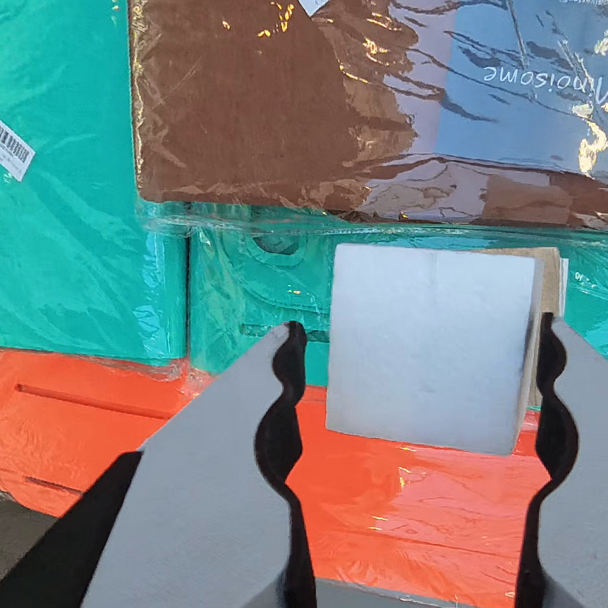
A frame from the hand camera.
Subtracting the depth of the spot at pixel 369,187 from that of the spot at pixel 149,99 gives 5 cm.
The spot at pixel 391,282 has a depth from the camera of 14 cm.
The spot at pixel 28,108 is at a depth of 45 cm.
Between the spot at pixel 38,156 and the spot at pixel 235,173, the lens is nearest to the spot at pixel 235,173.
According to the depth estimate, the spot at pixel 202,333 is 42 cm from the camera.
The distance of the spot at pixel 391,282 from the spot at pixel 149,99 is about 25 cm.
